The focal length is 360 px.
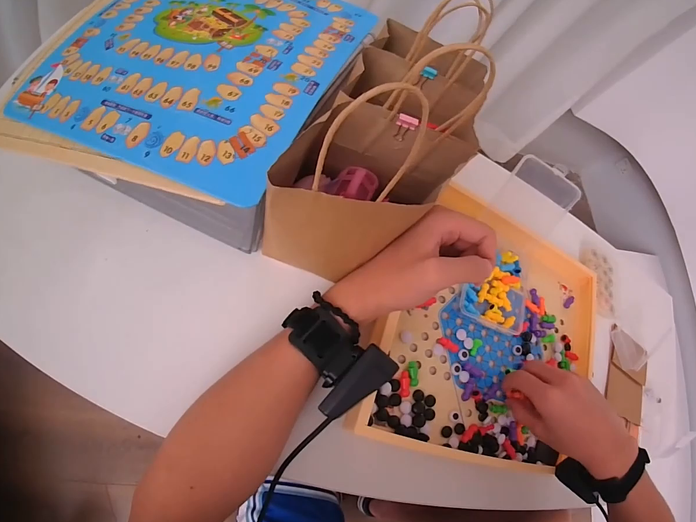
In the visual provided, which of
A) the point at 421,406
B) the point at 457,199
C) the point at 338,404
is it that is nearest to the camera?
the point at 338,404

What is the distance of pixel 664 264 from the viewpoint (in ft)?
3.763

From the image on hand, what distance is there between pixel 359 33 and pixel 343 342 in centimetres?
29.9

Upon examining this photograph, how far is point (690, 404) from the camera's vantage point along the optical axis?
88.5 centimetres

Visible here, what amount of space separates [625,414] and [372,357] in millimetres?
466

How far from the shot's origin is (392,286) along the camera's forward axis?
0.265 m

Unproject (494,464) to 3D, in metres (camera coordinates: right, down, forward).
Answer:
(0.147, 0.215, 0.311)

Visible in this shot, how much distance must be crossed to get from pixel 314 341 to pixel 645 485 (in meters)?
0.356

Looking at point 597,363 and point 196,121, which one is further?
point 597,363

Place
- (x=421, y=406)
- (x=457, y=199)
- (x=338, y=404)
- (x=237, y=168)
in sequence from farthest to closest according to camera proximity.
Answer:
(x=457, y=199), (x=421, y=406), (x=338, y=404), (x=237, y=168)

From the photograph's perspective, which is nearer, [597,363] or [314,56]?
[314,56]

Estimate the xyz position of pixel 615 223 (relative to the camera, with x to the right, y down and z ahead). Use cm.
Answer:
(136.9, -22.9, 149.0)

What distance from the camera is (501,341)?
1.272 ft

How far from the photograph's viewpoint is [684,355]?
99.4 cm

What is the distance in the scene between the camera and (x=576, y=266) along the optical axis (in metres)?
0.451

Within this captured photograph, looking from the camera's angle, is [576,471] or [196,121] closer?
[196,121]

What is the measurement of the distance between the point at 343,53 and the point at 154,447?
14.64 inches

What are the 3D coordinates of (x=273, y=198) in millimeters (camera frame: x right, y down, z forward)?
(-48, -39, 222)

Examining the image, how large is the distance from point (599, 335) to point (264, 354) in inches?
19.71

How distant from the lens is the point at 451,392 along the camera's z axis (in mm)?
345

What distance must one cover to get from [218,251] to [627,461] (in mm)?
446

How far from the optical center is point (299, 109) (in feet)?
0.843

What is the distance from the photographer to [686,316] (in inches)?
39.08
